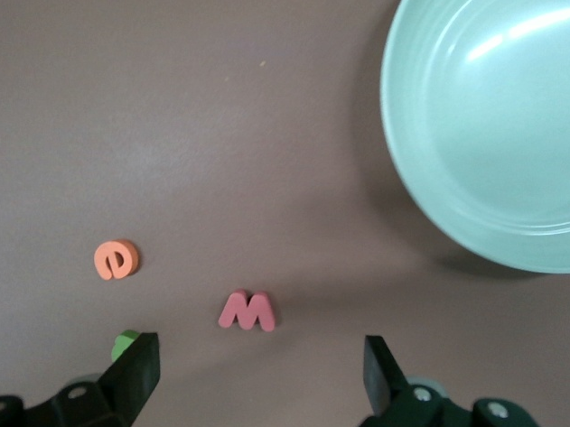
1. Check whether the camera can see a green plate.
yes
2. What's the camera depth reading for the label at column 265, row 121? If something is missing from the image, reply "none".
none
